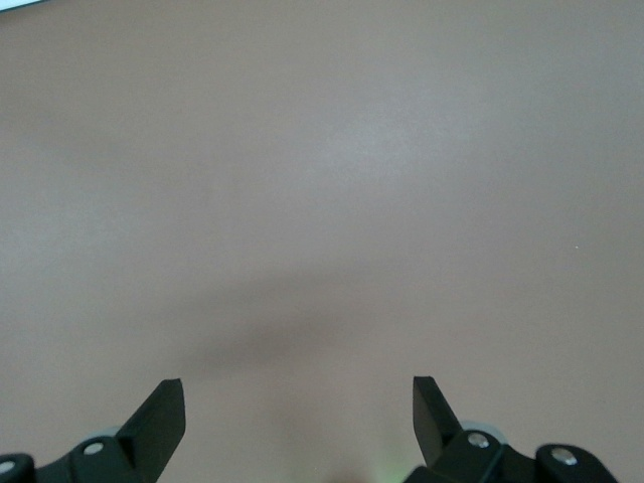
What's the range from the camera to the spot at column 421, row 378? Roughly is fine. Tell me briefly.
I'd say 144 millimetres.
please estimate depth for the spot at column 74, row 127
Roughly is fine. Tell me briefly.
Roughly 644 millimetres from the viewpoint.
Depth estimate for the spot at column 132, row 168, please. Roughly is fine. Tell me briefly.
648 millimetres or so.
